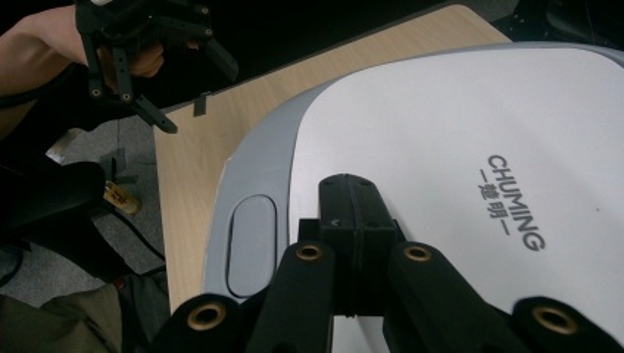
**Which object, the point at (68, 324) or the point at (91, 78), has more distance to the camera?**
point at (68, 324)

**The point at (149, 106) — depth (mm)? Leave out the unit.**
283

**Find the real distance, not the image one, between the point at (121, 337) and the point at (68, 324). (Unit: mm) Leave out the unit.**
77

